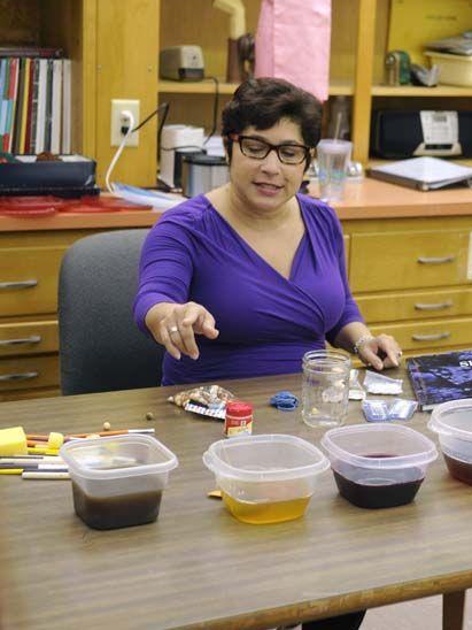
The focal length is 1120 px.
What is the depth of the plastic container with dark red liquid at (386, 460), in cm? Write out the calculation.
Edges: (323, 452), (438, 452)
Real size: about 15.1 cm
Apparent size = 438 - 323 = 115 px
Distance from the camera = focal length * real size / apparent size = 1120 * 15.1 / 115 = 147.1 cm
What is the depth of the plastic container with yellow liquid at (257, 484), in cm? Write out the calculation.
Edges: (203, 463), (329, 463)
Real size: about 16.0 cm
Apparent size = 329 - 203 = 126 px
Distance from the camera = focal length * real size / apparent size = 1120 * 16.0 / 126 = 142.2 cm
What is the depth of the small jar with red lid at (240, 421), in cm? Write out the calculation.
Edges: (236, 400), (236, 435)
Real size: about 5.3 cm
Apparent size = 435 - 400 = 35 px
Distance from the camera = focal length * real size / apparent size = 1120 * 5.3 / 35 = 169.6 cm
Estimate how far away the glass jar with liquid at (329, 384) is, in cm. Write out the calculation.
Edges: (327, 349), (324, 428)
Real size: about 12.6 cm
Apparent size = sqrt((327 - 324)^2 + (428 - 349)^2) = 79 px
Distance from the camera = focal length * real size / apparent size = 1120 * 12.6 / 79 = 178.6 cm
